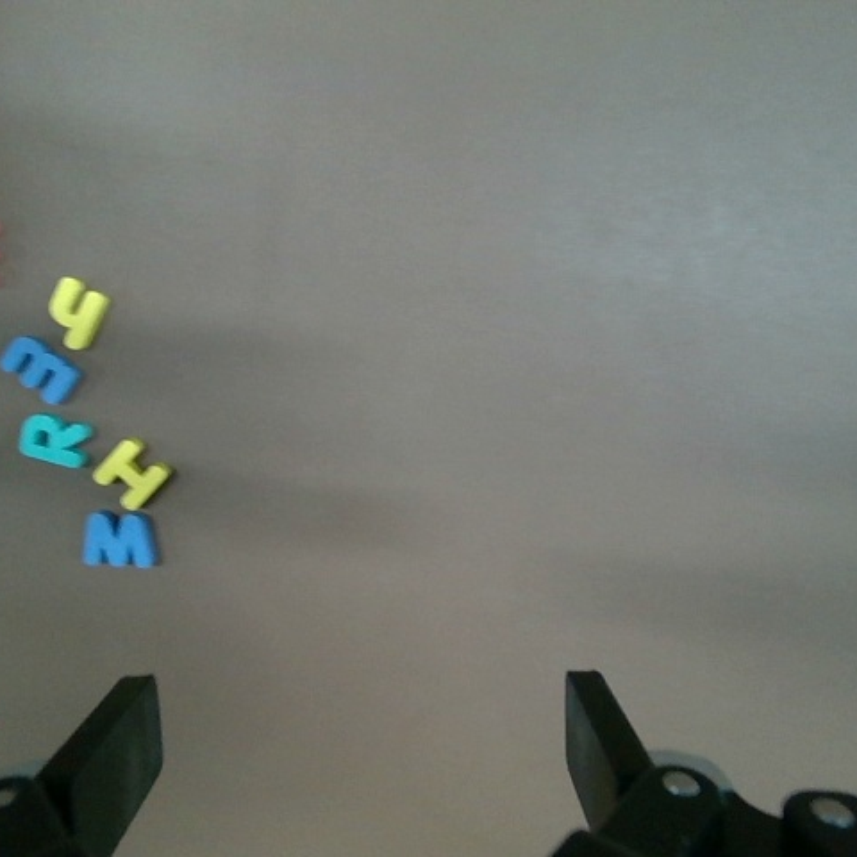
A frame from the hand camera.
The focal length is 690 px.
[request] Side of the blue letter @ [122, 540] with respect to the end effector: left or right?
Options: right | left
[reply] left
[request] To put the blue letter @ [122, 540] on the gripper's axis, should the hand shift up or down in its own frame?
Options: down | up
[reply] down
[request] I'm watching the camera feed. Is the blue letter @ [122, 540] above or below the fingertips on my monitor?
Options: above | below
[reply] above
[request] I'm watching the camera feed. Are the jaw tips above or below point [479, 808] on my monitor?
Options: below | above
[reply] above
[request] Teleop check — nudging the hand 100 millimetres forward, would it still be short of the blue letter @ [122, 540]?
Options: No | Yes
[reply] Yes
